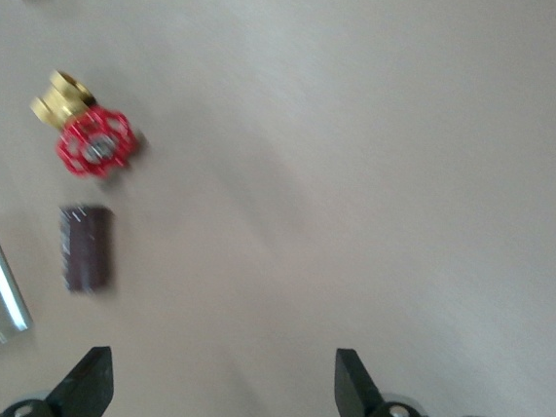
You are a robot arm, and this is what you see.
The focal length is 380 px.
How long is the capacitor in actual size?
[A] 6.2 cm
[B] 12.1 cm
A
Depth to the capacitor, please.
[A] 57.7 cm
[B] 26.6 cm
B
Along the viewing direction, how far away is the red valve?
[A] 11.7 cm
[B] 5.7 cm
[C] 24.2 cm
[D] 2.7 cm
C
